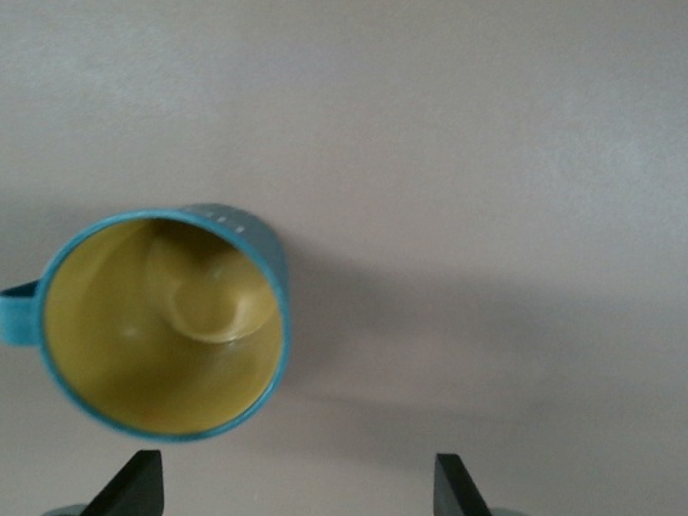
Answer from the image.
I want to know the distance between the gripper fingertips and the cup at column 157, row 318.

123 mm

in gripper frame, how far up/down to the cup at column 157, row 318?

37 mm up

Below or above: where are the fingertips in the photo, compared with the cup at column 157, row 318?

below

